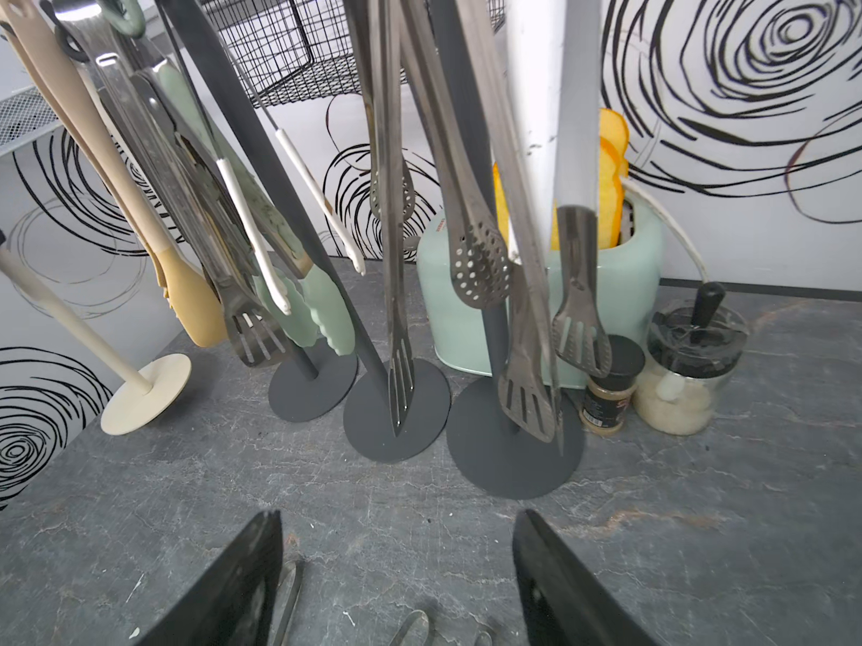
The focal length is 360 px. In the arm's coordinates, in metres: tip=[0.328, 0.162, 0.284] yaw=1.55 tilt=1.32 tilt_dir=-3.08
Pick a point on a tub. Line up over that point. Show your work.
Tub: at (635, 268)
Where the gripper would land: below the picture
Error right in the picture ≈ 0.163 m
Error up in the picture ≈ 0.207 m
Picture right, in the arm's axes = (cos(yaw), sin(yaw)) = (cos(1.55), sin(1.55)) = (0.021, 1.000)
Picture up, in the arm's axes = (-sin(yaw), cos(yaw)) = (-1.000, 0.021)
Move = error right × picture right + error up × picture up = 0.163 × (0.021, 1.000) + 0.207 × (-1.000, 0.021) = (-0.204, 0.167) m
New position = tip + move = (0.328, 0.162) + (-0.204, 0.167) = (0.124, 0.329) m
Length of the move = √((-0.204)² + 0.167²) = 0.264 m
Lined up before the move (within 0.02 m)? 0.264 ≥ 0.02, so no
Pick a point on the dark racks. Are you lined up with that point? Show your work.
Dark racks: at (513, 453)
Where the gripper would land: below the picture
Error right in the picture ≈ 0.042 m
Error up in the picture ≈ 0.158 m
Picture right, in the arm's axes = (cos(yaw), sin(yaw)) = (cos(1.55), sin(1.55)) = (0.021, 1.000)
Picture up, in the arm's axes = (-sin(yaw), cos(yaw)) = (-1.000, 0.021)
Move = error right × picture right + error up × picture up = 0.042 × (0.021, 1.000) + 0.158 × (-1.000, 0.021) = (-0.157, 0.045) m
New position = tip + move = (0.328, 0.162) + (-0.157, 0.045) = (0.171, 0.207) m
Length of the move = √((-0.157)² + 0.045²) = 0.163 m
Lined up (within 0.02 m)? 0.163 ≥ 0.02, so no
